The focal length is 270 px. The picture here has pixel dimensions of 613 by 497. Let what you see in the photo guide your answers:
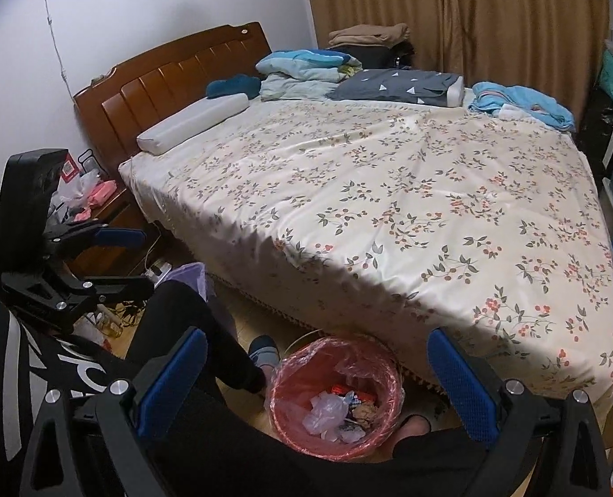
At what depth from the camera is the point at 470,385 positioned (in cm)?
7.3

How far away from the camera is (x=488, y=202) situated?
50.9cm

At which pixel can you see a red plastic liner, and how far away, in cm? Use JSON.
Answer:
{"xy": [335, 399], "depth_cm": 70.3}

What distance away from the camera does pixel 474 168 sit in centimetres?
60.1

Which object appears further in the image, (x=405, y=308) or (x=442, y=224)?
(x=442, y=224)

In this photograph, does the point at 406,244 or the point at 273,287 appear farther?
the point at 273,287

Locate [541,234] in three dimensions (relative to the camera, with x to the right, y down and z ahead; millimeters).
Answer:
(490, -34, 417)

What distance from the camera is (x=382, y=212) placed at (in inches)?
21.71

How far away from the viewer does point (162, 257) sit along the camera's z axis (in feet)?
4.65

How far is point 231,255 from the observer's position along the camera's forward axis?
0.75m

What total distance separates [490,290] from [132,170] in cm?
142.6

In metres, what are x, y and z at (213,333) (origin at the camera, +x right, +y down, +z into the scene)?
(-0.190, 0.170, 0.514)

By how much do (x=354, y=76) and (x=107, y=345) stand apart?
6.229 ft

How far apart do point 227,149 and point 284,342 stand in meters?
0.75

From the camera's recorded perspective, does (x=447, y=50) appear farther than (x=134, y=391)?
Yes

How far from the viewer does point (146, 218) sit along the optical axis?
1.26m

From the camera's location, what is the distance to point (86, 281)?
5.41 inches

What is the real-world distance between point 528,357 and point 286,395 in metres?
0.56
